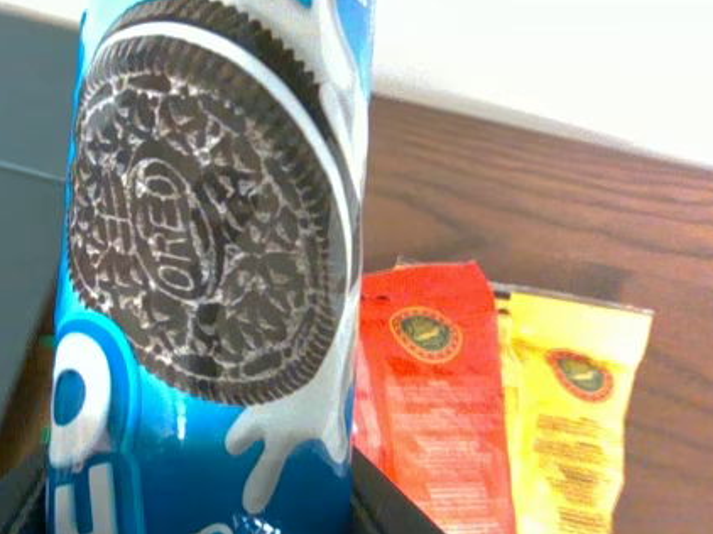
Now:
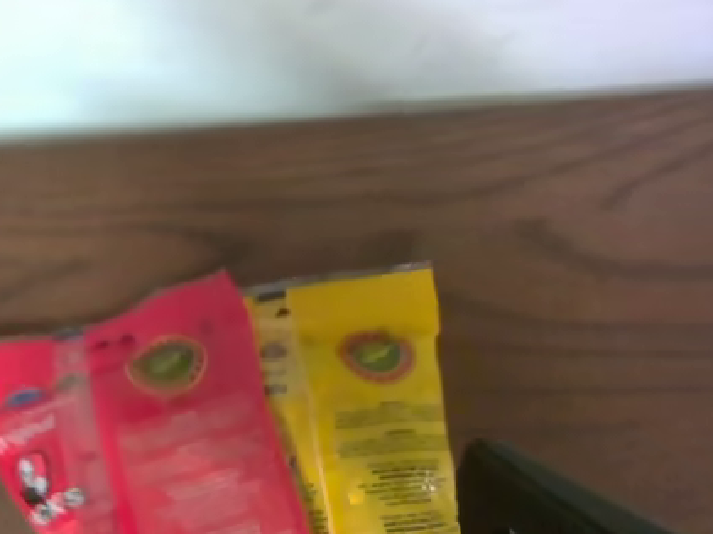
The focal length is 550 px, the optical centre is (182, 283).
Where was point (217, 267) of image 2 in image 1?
[452, 252]
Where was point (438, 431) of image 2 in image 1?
[618, 455]
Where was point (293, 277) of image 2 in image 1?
[516, 282]
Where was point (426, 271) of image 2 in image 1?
[647, 318]
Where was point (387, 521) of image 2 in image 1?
[562, 510]
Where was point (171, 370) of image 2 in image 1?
[430, 341]
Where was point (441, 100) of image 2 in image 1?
[693, 154]
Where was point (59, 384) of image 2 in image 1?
hidden
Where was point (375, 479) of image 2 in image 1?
[561, 476]
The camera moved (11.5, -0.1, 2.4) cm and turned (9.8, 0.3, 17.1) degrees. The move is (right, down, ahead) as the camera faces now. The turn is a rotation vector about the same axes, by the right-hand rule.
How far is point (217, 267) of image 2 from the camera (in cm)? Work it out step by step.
Match in image 1: (452, 252)
Lens distortion: small
Without the rotation = (452, 252) rotated by (-9.8, -0.3, -17.1) degrees = (440, 268)
Shift in x = 440 - 217 = 223 px
Pixels from centre = 440 - 182 = 258 px
Depth = (focal length × move right - pixels from centre × move ahead) / shift = (550 × 11.5 - 258 × 2.4) / 223 = (6325 - 619.2) / 223 = 5705.8 / 223 = 25.6 cm
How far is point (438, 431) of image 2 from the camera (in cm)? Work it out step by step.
Match in image 1: (618, 455)
Lens distortion: small
Without the rotation = (618, 455) rotated by (-9.8, -0.3, -17.1) degrees = (682, 416)
Shift in x = 682 - 438 = 244 px
Pixels from centre = 682 - 182 = 500 px
Depth = (focal length × move right - pixels from centre × move ahead) / shift = (550 × 11.5 - 500 × 2.4) / 244 = (6325 - 1200) / 244 = 5125 / 244 = 21.0 cm
